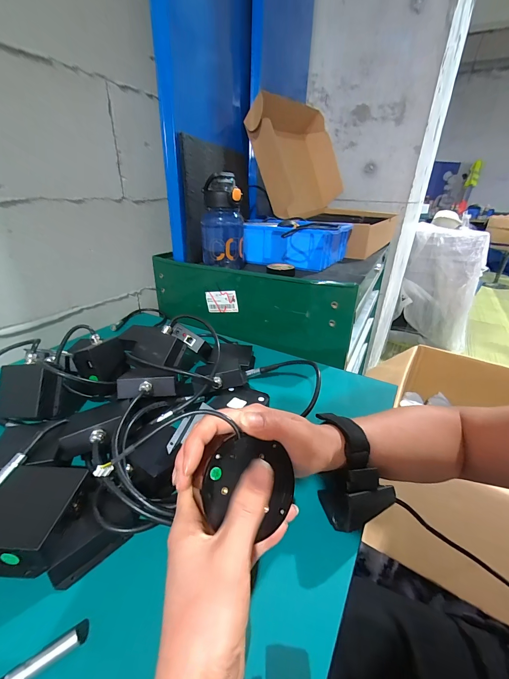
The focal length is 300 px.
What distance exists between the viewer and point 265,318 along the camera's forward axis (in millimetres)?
652

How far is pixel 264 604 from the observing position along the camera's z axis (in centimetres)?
22.6

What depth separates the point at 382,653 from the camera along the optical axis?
0.34 meters

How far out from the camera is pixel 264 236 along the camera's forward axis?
642mm

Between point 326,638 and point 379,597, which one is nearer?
point 326,638

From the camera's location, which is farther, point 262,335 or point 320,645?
point 262,335

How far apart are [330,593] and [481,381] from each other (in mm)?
976

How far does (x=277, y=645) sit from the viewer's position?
0.20 metres

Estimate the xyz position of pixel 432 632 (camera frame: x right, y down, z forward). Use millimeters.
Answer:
(219, 360, 362)

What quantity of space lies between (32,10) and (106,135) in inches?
17.82

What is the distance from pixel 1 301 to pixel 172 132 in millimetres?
418

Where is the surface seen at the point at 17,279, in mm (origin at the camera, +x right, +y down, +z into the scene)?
(-405, -102, 503)

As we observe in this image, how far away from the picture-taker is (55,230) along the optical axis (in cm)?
53.4

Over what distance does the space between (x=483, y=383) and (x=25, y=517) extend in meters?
1.16

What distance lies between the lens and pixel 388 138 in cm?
104.2

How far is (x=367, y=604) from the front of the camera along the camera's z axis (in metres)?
0.40

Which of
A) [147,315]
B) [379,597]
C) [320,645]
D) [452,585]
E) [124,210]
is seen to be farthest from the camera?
[147,315]

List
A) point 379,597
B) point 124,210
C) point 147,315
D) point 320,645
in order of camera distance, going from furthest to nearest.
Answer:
point 147,315 > point 124,210 > point 379,597 > point 320,645

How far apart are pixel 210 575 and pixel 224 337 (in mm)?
472

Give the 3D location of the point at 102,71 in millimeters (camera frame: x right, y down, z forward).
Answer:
(-404, -712, 783)

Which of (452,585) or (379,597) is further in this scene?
(452,585)

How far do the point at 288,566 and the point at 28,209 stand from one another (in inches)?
24.40

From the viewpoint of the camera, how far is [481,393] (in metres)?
0.95
